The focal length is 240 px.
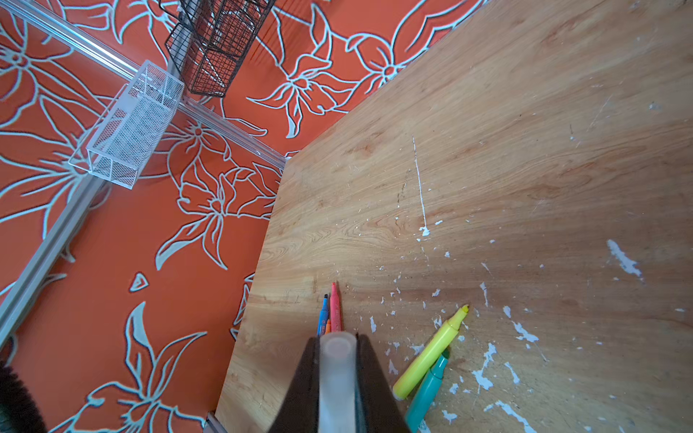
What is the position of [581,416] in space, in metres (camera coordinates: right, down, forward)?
(0.173, 0.138, 0.173)

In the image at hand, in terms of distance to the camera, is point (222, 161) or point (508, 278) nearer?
point (508, 278)

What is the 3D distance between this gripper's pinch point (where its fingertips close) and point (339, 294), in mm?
327

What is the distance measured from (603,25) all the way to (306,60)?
0.503 meters

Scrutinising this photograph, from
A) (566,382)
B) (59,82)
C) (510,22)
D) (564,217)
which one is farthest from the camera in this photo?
(59,82)

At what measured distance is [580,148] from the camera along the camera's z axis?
232 mm

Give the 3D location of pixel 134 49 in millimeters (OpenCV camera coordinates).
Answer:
(-522, -384, 623)

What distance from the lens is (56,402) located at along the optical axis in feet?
1.528

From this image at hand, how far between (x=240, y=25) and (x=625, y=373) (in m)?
0.711

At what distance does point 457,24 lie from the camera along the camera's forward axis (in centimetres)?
46.5

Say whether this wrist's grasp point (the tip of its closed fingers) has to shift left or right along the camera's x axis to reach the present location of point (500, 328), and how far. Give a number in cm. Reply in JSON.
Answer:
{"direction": "right", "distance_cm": 15.2}

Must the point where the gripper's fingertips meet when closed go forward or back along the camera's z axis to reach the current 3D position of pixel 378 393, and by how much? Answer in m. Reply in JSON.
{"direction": "back", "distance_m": 0.029}

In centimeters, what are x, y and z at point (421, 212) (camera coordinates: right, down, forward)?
(11.8, 0.4, 34.5)

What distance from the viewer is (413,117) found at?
17.22 inches

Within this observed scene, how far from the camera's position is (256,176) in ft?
2.809

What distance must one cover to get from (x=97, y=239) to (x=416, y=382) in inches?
27.98

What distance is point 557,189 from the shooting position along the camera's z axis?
0.233 meters

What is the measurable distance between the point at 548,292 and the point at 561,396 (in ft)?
0.233

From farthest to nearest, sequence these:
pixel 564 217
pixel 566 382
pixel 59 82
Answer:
pixel 59 82 → pixel 564 217 → pixel 566 382

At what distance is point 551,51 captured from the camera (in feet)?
0.947

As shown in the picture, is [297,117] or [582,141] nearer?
[582,141]

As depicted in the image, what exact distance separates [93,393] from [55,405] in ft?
0.171

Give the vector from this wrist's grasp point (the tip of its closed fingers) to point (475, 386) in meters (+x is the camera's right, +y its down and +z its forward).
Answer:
(0.128, 0.103, 0.130)

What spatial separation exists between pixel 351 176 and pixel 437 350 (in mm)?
345

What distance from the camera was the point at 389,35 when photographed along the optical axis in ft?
1.652

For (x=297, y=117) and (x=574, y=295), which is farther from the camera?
(x=297, y=117)

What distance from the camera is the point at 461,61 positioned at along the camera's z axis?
0.397 meters
